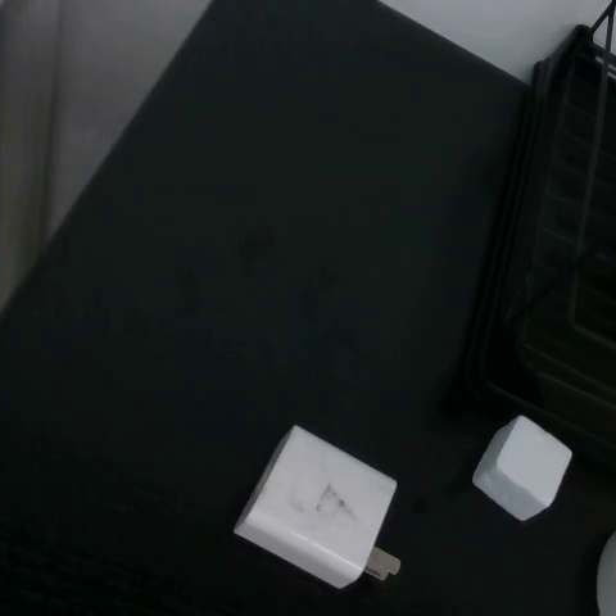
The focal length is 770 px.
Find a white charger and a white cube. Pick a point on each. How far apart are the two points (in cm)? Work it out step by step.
White charger: pixel (316, 510), depth ~ 32.0 cm
White cube: pixel (524, 462), depth ~ 38.3 cm
Offset in the image plane ~ 9.7 cm
Depth offset = 38.3 - 32.0 = 6.3 cm
Total distance = sqrt(offset in the image plane**2 + depth offset**2) = sqrt(9.7**2 + 6.3**2) = 11.6 cm
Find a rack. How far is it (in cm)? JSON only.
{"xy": [573, 347], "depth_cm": 45.4}
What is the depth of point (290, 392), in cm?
37.8
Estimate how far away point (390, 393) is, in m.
0.403
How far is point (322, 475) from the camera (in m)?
0.329
